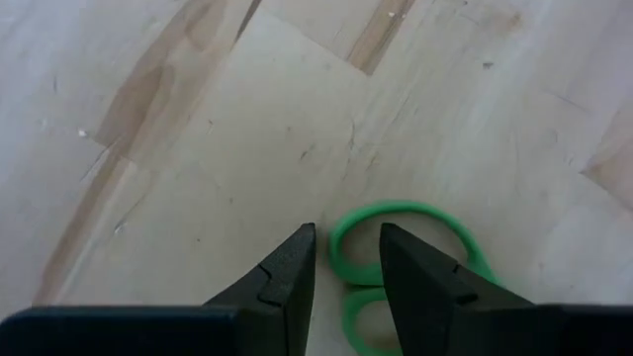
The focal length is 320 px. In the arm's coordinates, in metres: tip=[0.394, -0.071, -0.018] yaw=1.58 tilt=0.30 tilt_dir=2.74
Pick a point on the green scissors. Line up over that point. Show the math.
Green scissors: pixel (363, 276)
Where the gripper would land: (349, 237)
Error right in the image ≈ 0.005 m
Error up in the image ≈ -0.013 m
Image right, in the arm's axes = (cos(yaw), sin(yaw)) = (cos(1.58), sin(1.58)) = (-0.009, 1.000)
Image up, in the arm's axes = (-sin(yaw), cos(yaw)) = (-1.000, -0.009)
Move = error right × image right + error up × image up = 0.005 × (-0.009, 1.000) + (-0.013) × (-1.000, -0.009) = (0.013, 0.005) m
New position = tip + move = (0.394, -0.071) + (0.013, 0.005) = (0.407, -0.066) m
Length of the move = √(0.013² + 0.005²) = 0.014 m
Lined up before moving (within 0.02 m)? 0.014 < 0.02, so yes
